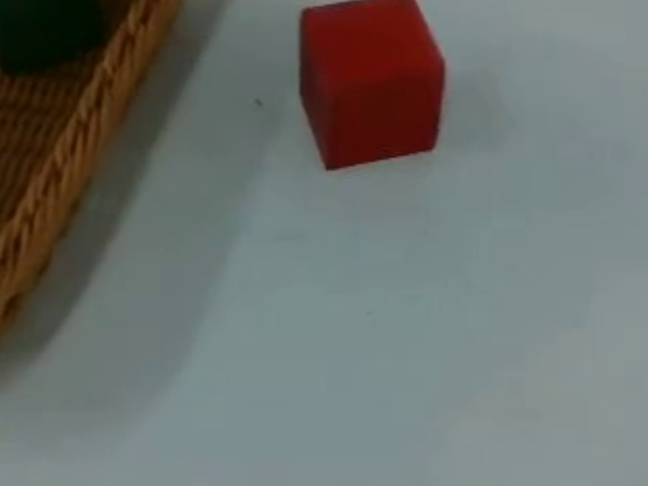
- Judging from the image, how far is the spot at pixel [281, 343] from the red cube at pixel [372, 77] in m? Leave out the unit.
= 0.114
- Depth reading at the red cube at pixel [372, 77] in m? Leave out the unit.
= 0.510
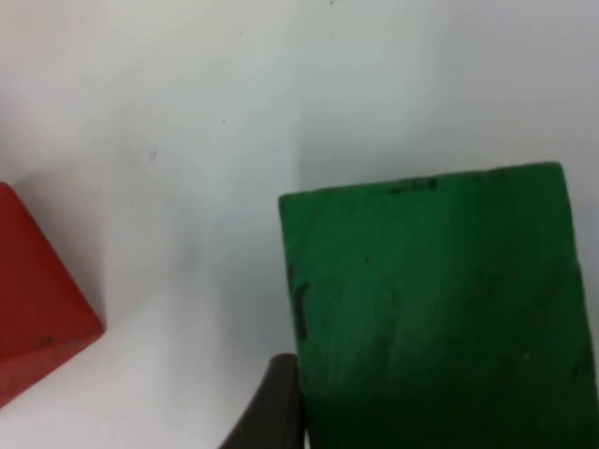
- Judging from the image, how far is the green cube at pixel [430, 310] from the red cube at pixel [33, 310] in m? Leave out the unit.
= 0.089
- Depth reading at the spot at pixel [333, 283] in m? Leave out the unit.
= 0.100
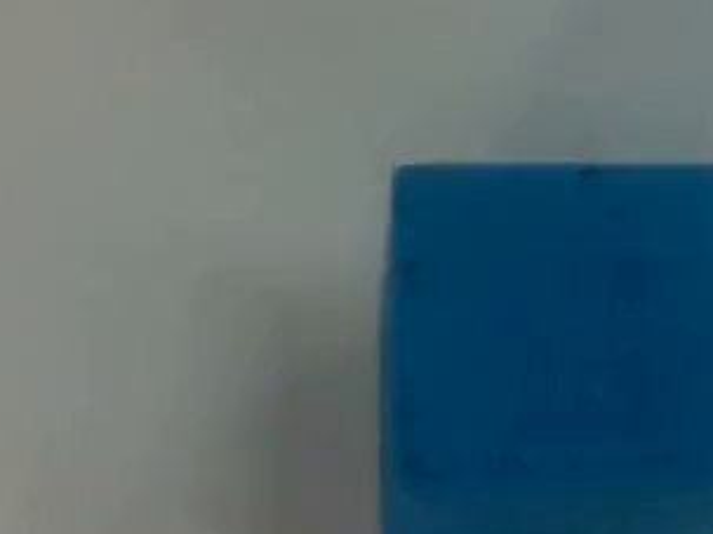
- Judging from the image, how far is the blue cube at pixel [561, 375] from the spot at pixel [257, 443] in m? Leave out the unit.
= 0.070
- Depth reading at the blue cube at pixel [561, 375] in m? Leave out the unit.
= 0.198
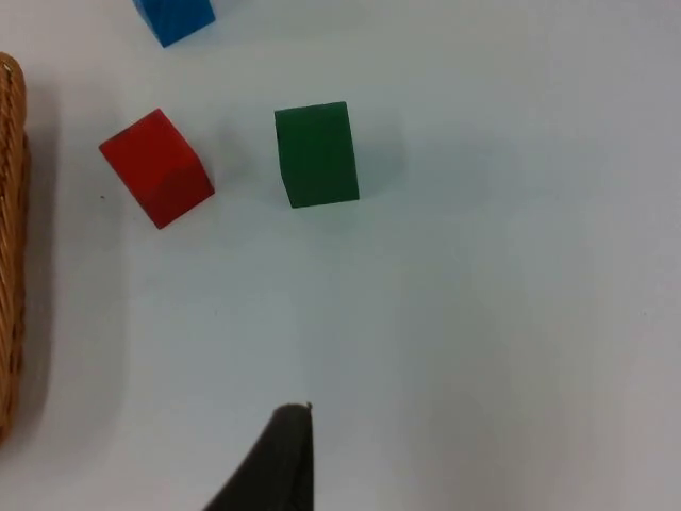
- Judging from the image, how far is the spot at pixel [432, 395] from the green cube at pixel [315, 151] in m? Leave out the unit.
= 0.172
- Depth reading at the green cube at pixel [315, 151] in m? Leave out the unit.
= 0.417
